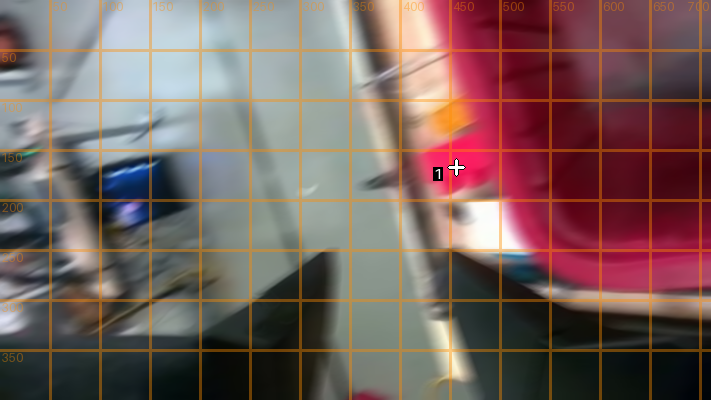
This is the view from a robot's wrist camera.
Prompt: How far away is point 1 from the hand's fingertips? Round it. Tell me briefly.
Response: That's about 12 inches.

